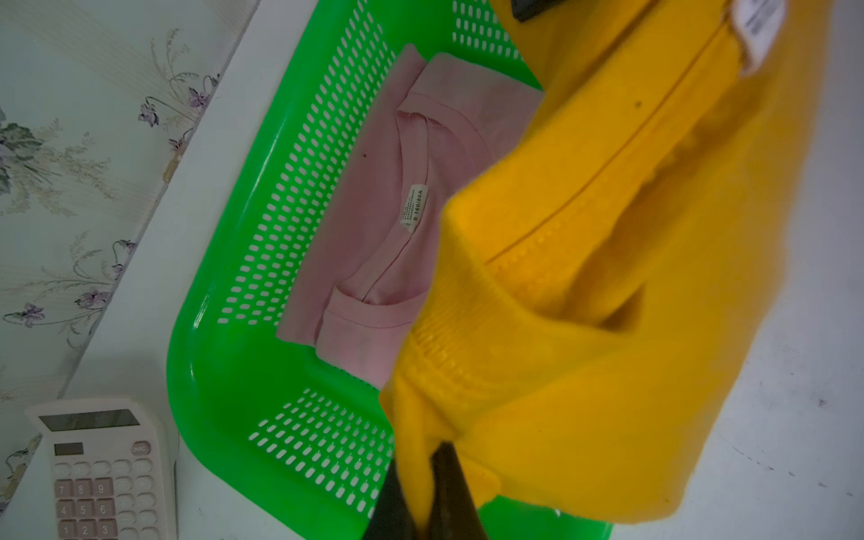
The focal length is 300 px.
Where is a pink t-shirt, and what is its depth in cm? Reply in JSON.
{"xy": [374, 211], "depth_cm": 26.3}
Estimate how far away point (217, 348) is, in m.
0.205
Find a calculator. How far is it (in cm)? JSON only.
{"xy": [102, 472], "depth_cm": 26.5}
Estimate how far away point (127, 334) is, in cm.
30.8
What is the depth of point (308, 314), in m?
0.256
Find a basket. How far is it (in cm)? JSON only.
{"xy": [210, 373], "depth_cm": 20.0}
